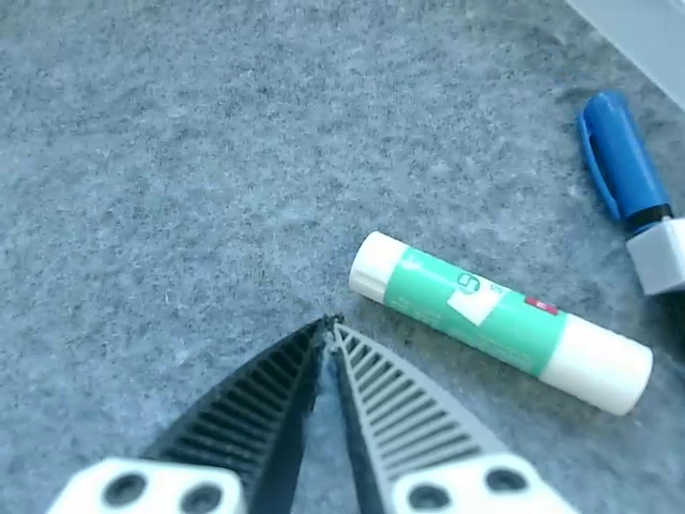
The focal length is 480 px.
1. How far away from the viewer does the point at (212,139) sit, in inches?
7.1
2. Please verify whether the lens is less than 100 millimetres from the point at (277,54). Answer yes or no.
no
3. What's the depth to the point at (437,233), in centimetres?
15.6
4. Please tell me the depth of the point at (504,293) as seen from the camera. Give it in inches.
5.1
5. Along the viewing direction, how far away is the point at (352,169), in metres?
0.167
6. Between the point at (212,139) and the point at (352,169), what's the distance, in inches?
2.2
